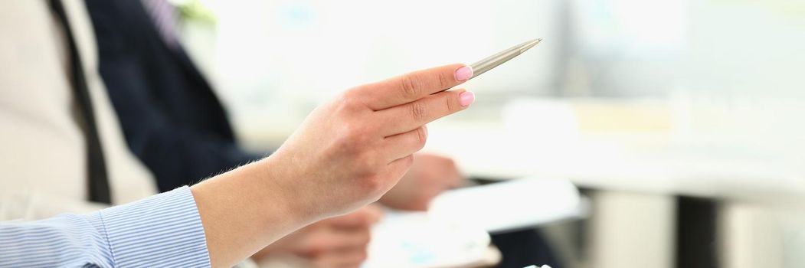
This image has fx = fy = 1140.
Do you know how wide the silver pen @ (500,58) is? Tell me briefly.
Best guess: 0.9 centimetres.
